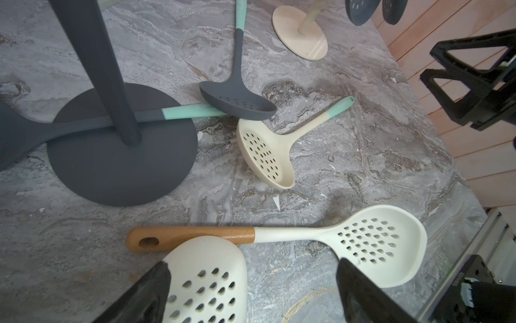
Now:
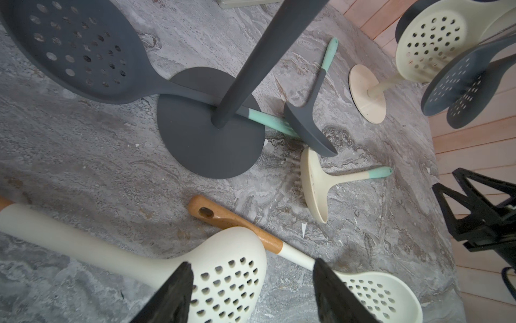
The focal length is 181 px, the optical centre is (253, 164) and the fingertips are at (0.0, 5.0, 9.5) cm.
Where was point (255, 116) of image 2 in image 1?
[173, 113]
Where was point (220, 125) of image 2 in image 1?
[135, 141]
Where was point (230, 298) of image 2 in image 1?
[202, 320]
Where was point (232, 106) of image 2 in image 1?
[123, 118]
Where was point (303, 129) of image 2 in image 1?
[224, 104]
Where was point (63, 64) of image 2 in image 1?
out of view
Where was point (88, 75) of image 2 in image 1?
out of view
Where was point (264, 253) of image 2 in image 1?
[237, 250]
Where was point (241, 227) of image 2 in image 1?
[194, 238]
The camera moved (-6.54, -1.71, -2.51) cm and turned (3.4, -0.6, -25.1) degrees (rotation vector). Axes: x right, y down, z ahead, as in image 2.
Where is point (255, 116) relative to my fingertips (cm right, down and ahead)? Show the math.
Same point in image 1: (173, 113)
Lens distortion: small
Corrected for the turn = (173, 113) rotated by (-3.4, 0.6, 25.1) degrees = (203, 96)
Parallax in x = 203 − 255 = -52 px
Pixels from centre = 203 − 253 = -50 px
Depth = (focal length × move right − pixels from centre × move ahead) / parallax = (181 × (-6.54) − (-50) × (-2.51)) / (-52) = (-1183.74 − 125.5) / (-52) = -1309.24 / (-52) = 25.2 cm
Right of the camera ≈ 0.3 cm
Down from the camera ≈ -6.4 cm
Offset = (right, down, depth) − fingertips = (0.3, -6.4, 25.2) − (0.0, 5.0, 9.5) = (0.3, -11.4, 15.7) cm
Between the fingers? no
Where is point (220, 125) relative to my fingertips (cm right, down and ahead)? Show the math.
Same point in image 1: (135, 141)
Lens distortion: small
Corrected for the turn = (135, 141) rotated by (-3.4, 0.6, 25.1) degrees = (157, 105)
Parallax in x = 157 − 220 = -63 px
Pixels from centre = 157 − 253 = -96 px
Depth = (focal length × move right − pixels from centre × move ahead) / parallax = (181 × (-6.54) − (-96) × (-2.51)) / (-63) = (-1183.74 − 240.96) / (-63) = -1424.7 / (-63) = 22.6 cm
Right of the camera ≈ -4.1 cm
Down from the camera ≈ -4.6 cm
Offset = (right, down, depth) − fingertips = (-4.1, -4.6, 22.6) − (0.0, 5.0, 9.5) = (-4.1, -9.6, 13.1) cm
Between the fingers? no
